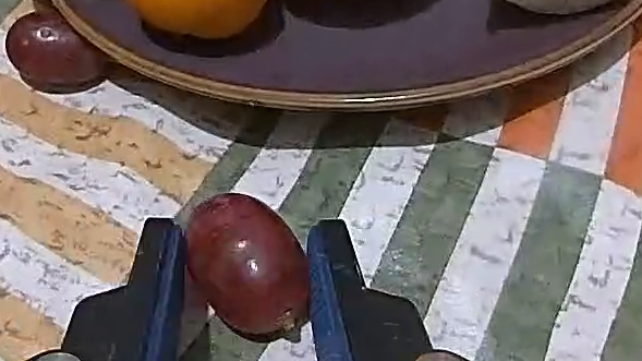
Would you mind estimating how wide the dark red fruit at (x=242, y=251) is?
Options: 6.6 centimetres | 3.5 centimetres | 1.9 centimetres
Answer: 1.9 centimetres
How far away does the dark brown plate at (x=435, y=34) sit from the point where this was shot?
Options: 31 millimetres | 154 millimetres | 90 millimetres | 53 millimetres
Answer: 154 millimetres
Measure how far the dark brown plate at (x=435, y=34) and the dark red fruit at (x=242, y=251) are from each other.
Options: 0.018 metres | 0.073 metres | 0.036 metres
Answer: 0.073 metres
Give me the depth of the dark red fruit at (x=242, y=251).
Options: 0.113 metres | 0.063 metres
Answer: 0.113 metres
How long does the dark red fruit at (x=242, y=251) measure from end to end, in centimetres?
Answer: 2.8 centimetres.
